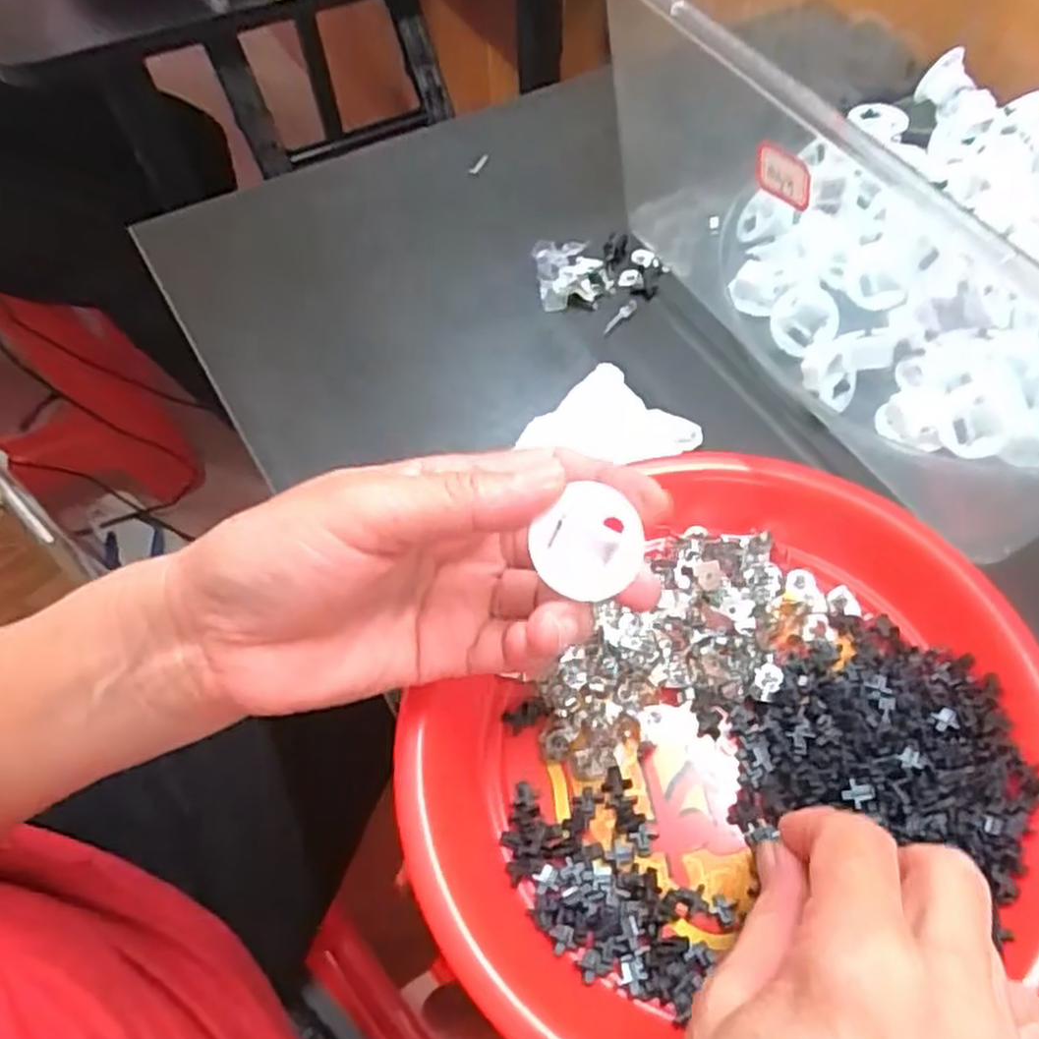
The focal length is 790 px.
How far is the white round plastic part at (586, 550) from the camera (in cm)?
23.5
